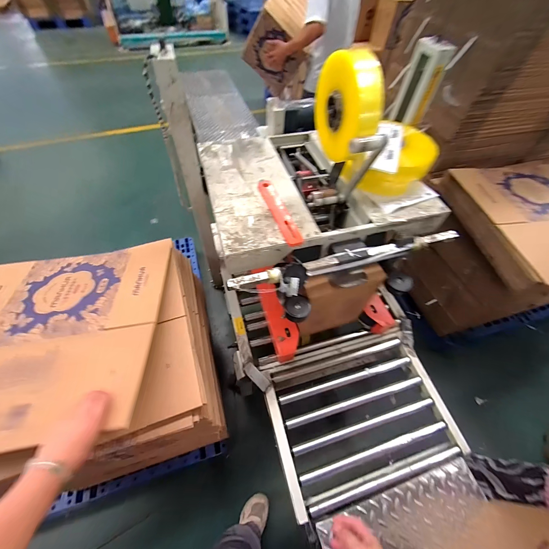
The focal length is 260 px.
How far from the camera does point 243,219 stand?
0.722 m

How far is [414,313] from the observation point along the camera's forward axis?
1.632 m

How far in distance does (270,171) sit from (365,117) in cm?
36.9

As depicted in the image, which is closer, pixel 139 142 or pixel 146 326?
pixel 146 326

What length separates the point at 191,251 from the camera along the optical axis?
175.3 cm

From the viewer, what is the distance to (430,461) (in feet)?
2.690

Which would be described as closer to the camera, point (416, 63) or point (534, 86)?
point (416, 63)

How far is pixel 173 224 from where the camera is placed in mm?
2057

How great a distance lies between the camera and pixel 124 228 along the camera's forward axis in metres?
2.082

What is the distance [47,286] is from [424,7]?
6.149ft

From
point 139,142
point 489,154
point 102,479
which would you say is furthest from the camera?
point 139,142

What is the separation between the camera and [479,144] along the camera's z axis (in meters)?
1.340

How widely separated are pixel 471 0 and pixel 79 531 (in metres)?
2.532

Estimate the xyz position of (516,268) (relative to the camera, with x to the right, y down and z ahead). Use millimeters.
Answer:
(846, -20, 905)

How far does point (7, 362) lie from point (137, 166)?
1873mm

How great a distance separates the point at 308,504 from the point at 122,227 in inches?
84.28

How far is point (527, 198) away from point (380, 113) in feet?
3.128

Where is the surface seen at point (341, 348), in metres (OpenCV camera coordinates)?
(0.256, 0.286, 0.994)

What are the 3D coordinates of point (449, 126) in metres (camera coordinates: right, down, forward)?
(0.775, -0.657, 1.148)

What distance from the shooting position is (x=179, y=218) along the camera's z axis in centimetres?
205.9

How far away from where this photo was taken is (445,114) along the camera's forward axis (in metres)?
1.147

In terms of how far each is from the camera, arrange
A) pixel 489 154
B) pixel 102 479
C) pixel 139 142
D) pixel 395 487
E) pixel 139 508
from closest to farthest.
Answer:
1. pixel 395 487
2. pixel 102 479
3. pixel 139 508
4. pixel 489 154
5. pixel 139 142

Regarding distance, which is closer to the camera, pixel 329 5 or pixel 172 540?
pixel 172 540
